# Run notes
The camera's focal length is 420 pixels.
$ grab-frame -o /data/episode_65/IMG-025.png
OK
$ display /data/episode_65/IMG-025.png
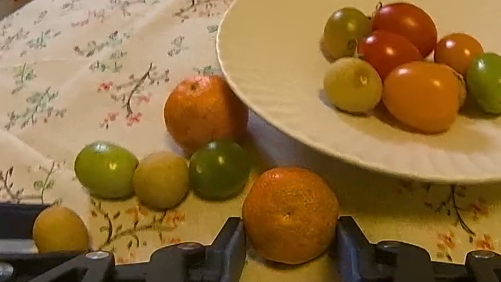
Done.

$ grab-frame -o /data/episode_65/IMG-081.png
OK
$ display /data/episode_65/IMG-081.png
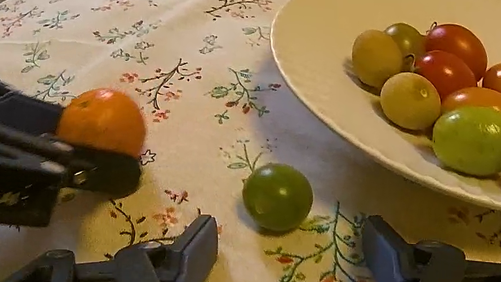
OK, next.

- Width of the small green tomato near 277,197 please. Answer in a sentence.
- The physical width of the small green tomato near 277,197 comes out to 3 cm.
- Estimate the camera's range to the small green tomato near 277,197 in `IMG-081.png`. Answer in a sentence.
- As far as I can tell, the small green tomato near 277,197 in `IMG-081.png` is 16 cm from the camera.
